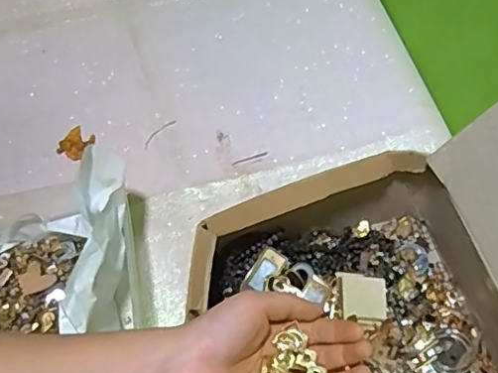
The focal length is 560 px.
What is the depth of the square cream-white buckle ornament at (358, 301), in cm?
42.6
